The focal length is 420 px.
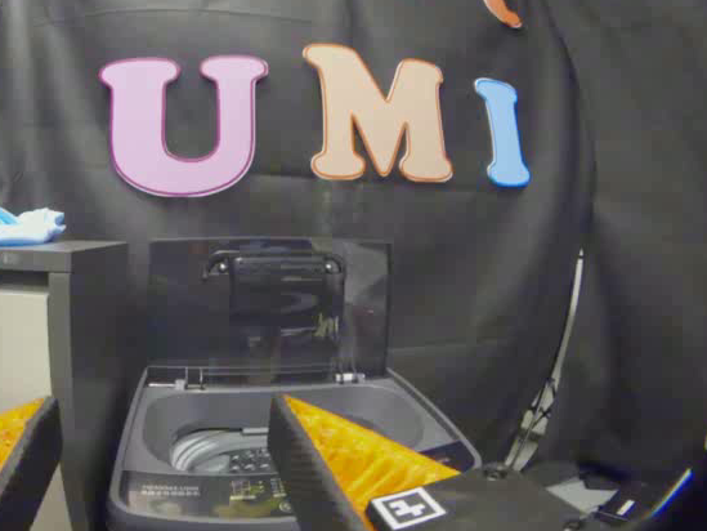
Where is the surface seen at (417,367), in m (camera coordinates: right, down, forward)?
(0.157, 0.252, 0.912)

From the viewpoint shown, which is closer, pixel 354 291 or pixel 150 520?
pixel 150 520

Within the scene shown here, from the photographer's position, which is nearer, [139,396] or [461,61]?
[139,396]

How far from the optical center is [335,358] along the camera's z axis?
61.8 centimetres

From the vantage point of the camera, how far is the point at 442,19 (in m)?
0.900

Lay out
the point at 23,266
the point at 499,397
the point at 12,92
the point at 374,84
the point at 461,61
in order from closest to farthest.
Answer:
1. the point at 23,266
2. the point at 12,92
3. the point at 374,84
4. the point at 461,61
5. the point at 499,397

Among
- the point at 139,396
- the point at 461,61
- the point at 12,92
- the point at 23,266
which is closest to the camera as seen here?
the point at 23,266

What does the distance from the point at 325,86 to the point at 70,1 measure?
0.557 meters

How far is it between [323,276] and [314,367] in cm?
15.5

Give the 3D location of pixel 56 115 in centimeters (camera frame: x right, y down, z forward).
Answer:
(-50.8, -31.7, 56.9)

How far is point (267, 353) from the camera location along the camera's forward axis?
0.586 metres

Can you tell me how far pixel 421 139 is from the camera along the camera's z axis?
846mm

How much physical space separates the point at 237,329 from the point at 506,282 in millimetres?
693

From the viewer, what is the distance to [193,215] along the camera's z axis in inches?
27.44

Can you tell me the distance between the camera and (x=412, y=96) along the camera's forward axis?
0.829m

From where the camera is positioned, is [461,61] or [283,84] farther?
[461,61]

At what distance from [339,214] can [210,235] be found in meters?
0.244

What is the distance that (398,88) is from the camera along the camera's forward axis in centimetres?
81.2

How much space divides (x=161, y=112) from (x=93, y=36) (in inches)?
9.36

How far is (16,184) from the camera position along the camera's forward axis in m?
0.544

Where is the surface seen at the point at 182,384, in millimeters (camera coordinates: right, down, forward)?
(-223, 194, 529)

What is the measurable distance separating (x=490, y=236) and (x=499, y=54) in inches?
22.10

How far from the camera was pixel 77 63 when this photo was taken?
22.48 inches
